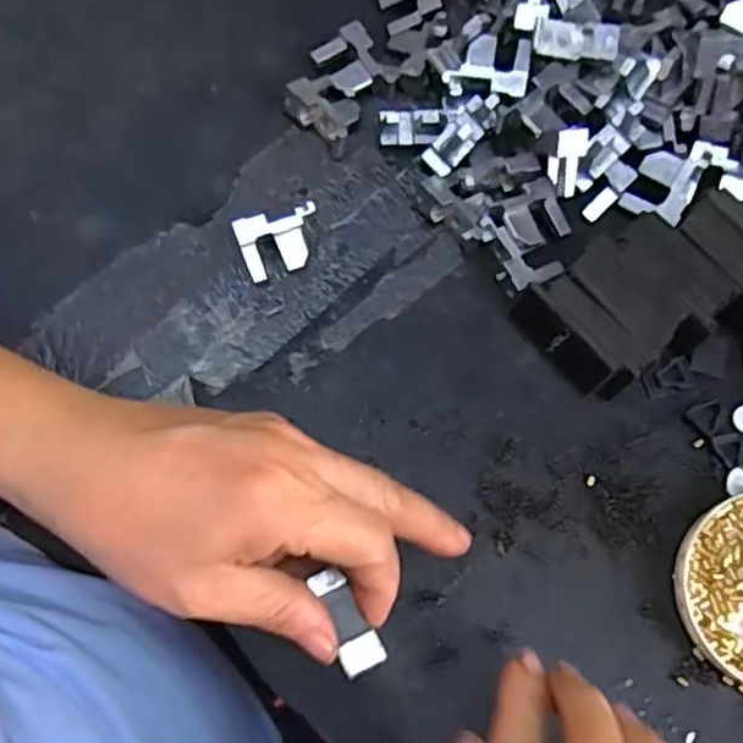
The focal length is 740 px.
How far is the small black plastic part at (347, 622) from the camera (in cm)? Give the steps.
Edge pixels: (317, 571), (370, 670)
Real size ≈ 3.9 cm
Apparent size = √((370 - 317)² + (670 - 571)²) = 112 px
Distance from the camera = focal length · real size / apparent size = 740 · 3.9 / 112 = 25.8 cm
